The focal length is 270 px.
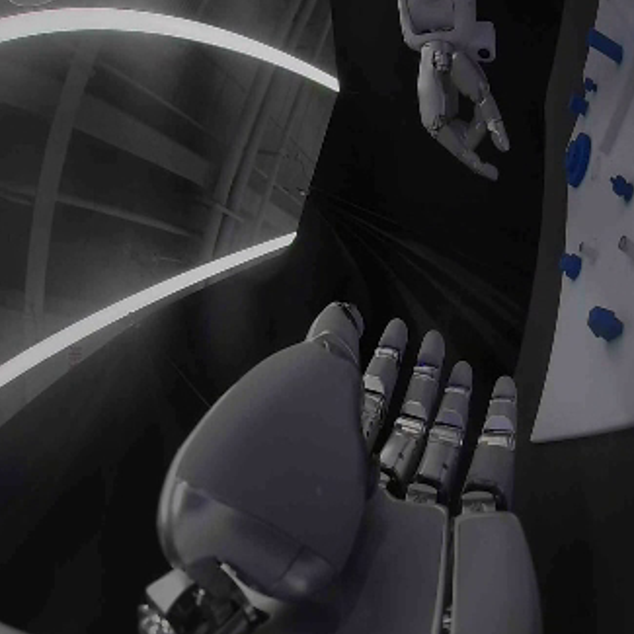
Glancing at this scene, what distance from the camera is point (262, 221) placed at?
9.551ft

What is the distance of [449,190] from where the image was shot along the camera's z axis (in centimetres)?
103.3

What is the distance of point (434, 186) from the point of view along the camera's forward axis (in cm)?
107.3

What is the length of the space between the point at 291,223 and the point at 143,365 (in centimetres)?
277.6

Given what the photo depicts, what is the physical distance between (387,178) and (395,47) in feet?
1.736

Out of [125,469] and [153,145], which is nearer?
[125,469]

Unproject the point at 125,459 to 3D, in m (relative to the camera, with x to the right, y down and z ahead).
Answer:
(-0.464, 0.278, 0.517)

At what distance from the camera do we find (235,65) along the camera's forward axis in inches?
76.91

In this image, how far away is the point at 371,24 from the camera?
978 millimetres

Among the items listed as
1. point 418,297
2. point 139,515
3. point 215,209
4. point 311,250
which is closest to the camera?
point 139,515

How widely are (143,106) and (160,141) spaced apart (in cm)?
27.3

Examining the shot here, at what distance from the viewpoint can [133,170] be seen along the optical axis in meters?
1.632

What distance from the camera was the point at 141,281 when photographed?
79.45 inches

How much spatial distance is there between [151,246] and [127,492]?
199.5 centimetres

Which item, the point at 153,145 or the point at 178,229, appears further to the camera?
the point at 178,229

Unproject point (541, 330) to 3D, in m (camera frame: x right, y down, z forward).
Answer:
(0.243, 0.011, 0.231)

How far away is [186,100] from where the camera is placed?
1.757 meters

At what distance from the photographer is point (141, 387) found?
2.197 feet

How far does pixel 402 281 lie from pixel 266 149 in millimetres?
2199

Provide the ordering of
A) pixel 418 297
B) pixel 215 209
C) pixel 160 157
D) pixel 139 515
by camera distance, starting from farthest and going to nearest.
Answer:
pixel 215 209 → pixel 160 157 → pixel 418 297 → pixel 139 515

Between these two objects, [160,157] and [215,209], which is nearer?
[160,157]

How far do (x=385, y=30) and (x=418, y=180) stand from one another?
24.16 inches

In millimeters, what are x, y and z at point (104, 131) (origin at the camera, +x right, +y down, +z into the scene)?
(-1362, -967, 1240)
